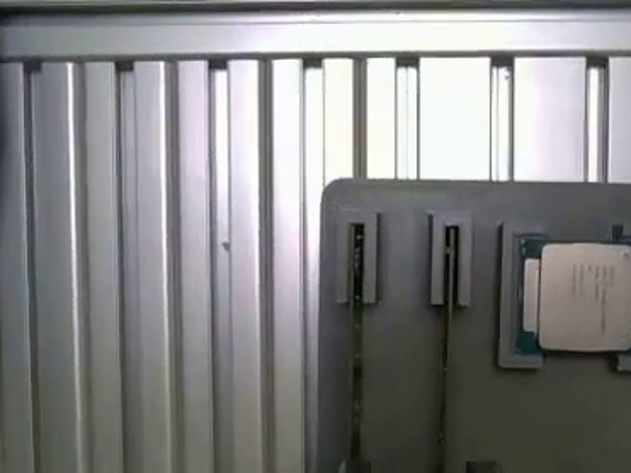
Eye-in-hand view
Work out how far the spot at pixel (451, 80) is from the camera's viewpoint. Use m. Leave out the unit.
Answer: 0.283
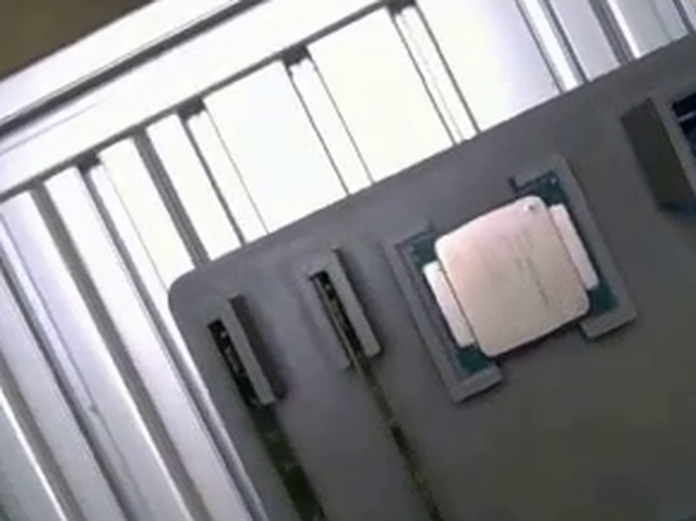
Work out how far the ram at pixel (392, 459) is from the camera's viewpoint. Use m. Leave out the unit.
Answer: 0.311
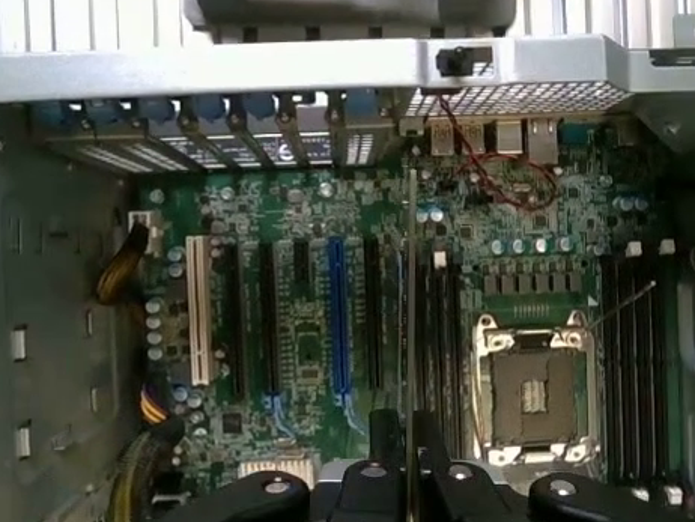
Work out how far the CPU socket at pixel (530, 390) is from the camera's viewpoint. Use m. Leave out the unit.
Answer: 0.357
